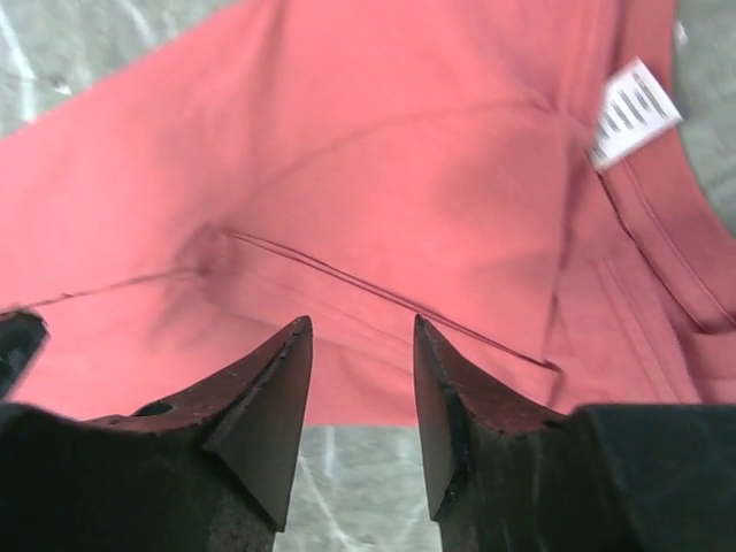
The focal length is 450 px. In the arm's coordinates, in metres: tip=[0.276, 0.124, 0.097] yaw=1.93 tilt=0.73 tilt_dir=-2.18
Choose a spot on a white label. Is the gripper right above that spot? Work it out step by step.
White label: pixel (639, 109)
Where the gripper would land: (440, 272)
Offset right in the picture: about 0.073 m
Offset up in the picture: about 0.072 m
Picture right, in the arm's axes = (cos(yaw), sin(yaw)) = (cos(1.93), sin(1.93)) = (-0.352, 0.936)
Picture up, in the arm's axes = (-sin(yaw), cos(yaw)) = (-0.936, -0.352)
Move = offset right * picture right + offset up * picture up = 0.073 * (-0.352, 0.936) + 0.072 * (-0.936, -0.352) = (-0.093, 0.043) m
New position = tip + move = (0.276, 0.124) + (-0.093, 0.043) = (0.183, 0.167) m
Length of the move = sqrt((-0.093)^2 + 0.043^2) = 0.102 m
Lined up (within 0.02 m)? 0.102 >= 0.02, so no
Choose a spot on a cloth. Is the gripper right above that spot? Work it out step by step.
Cloth: pixel (359, 166)
Where the gripper would land: (440, 272)
Offset right in the picture: about -0.042 m
Offset up in the picture: about 0.048 m
Picture right, in the arm's axes = (cos(yaw), sin(yaw)) = (cos(1.93), sin(1.93)) = (-0.352, 0.936)
Picture up, in the arm's axes = (-sin(yaw), cos(yaw)) = (-0.936, -0.352)
Move = offset right * picture right + offset up * picture up = -0.042 * (-0.352, 0.936) + 0.048 * (-0.936, -0.352) = (-0.030, -0.056) m
New position = tip + move = (0.276, 0.124) + (-0.030, -0.056) = (0.246, 0.068) m
Length of the move = sqrt((-0.030)^2 + (-0.056)^2) = 0.064 m
Lined up (within 0.02 m)? 0.064 >= 0.02, so no
